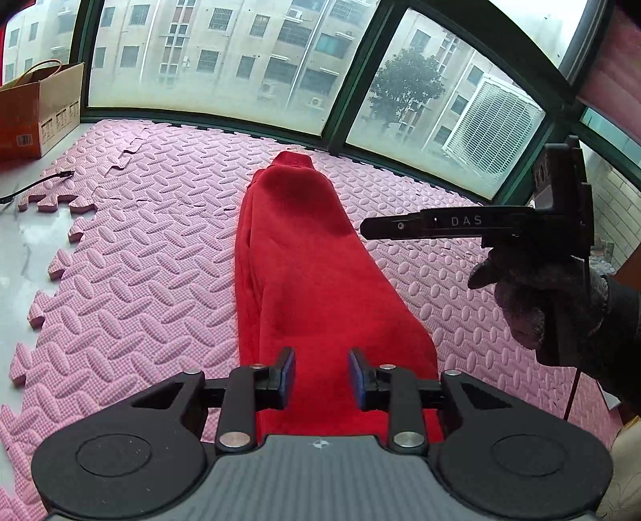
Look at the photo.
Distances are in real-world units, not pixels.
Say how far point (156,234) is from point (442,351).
Roughly 330 millimetres.
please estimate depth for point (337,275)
I'd estimate 278 millimetres.
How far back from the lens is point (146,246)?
Around 258 millimetres.
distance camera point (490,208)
Estimated at 170 millimetres.
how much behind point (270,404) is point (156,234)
Roughly 174 millimetres.
